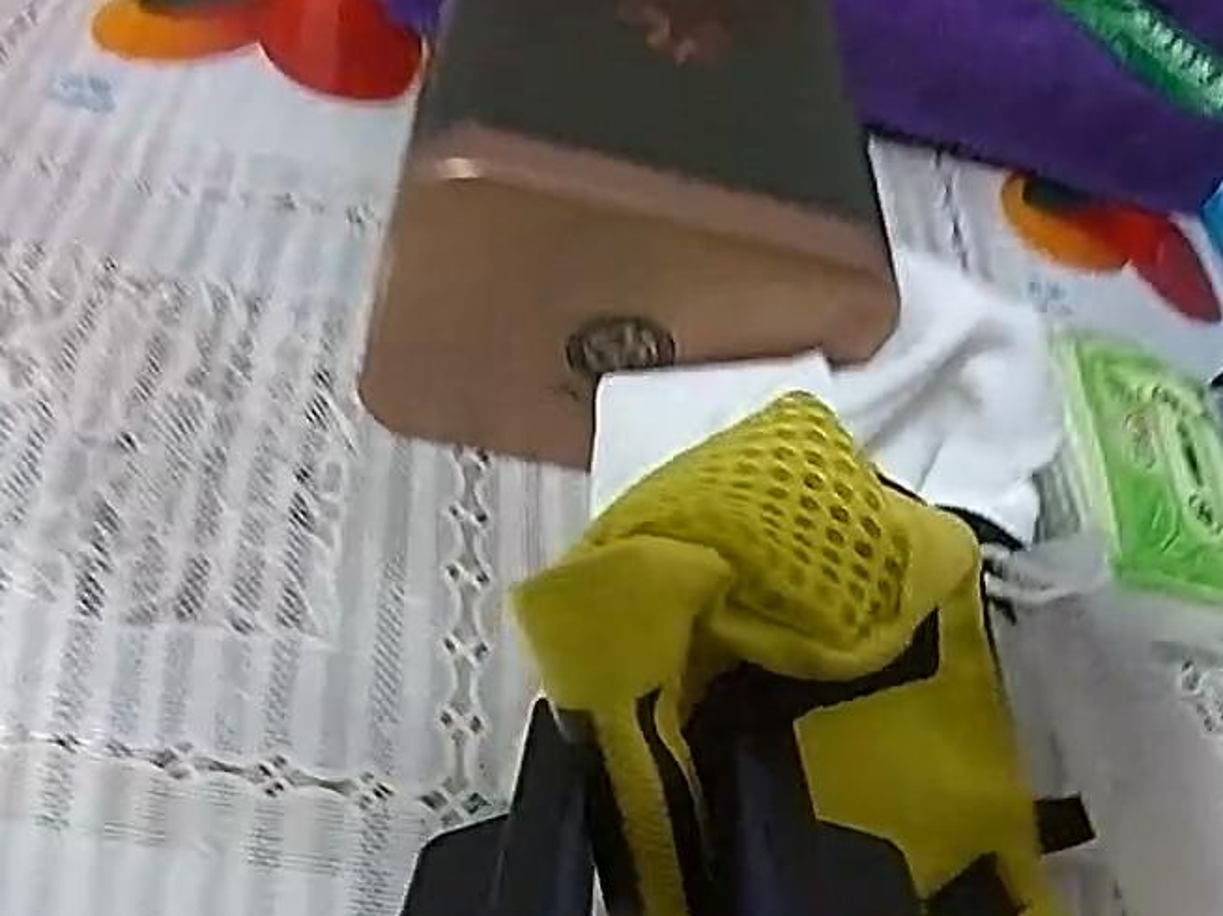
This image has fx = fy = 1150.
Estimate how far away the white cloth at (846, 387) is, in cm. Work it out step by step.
Real size ≈ 6.9 cm
Edges: (657, 372), (1062, 405)
Size in pixels = √((1062 − 657)² + (405 − 372)²) = 406 px
Depth = focal length × real size ÷ size in pixels = 1150 × 6.9 ÷ 406 = 19.5 cm
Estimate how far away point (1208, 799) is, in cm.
20.8
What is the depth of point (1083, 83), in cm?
29.9
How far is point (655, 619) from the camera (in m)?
0.111
